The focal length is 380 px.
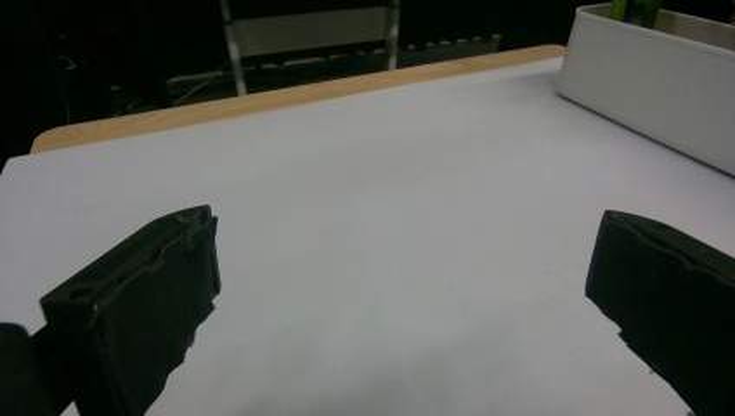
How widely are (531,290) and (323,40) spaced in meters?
1.754

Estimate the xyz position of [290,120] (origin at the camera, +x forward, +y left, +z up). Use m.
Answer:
(0.401, 0.082, 0.094)

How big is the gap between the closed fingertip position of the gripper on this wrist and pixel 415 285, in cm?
13.2

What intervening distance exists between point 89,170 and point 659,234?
0.391 metres

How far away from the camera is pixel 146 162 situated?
334 mm

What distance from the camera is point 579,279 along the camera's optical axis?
24.2 centimetres

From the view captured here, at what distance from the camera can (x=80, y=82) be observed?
1473 mm

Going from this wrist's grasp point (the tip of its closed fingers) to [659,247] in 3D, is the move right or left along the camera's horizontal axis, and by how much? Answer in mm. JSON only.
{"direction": "right", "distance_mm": 46}

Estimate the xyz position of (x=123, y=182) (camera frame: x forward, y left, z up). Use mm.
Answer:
(310, 202, 22)

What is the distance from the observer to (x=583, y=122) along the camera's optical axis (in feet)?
1.348

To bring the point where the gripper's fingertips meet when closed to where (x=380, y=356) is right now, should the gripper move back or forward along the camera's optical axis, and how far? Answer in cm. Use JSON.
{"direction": "forward", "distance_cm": 8.8}

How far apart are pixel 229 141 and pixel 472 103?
0.900ft

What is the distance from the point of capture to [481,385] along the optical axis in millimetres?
190

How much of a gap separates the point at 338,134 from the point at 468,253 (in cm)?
18.8

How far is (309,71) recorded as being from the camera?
6.986 ft

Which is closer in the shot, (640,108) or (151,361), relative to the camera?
(151,361)

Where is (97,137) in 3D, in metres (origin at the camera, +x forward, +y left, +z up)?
(0.395, 0.285, 0.075)

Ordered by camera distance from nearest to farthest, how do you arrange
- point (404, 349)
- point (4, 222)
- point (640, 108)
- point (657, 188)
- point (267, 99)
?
1. point (404, 349)
2. point (4, 222)
3. point (657, 188)
4. point (640, 108)
5. point (267, 99)

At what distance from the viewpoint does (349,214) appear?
11.33 inches

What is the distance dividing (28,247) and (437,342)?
0.277m

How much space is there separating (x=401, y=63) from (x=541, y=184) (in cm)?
218.0

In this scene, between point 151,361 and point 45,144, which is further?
point 45,144

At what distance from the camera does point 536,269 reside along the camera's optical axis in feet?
0.816

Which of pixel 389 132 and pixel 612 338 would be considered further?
pixel 389 132

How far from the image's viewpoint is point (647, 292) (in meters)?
0.074

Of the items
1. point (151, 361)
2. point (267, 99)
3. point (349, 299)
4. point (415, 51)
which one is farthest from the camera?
point (415, 51)

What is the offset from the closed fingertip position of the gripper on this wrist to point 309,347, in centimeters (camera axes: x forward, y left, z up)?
(9.0, 4.1, -6.8)
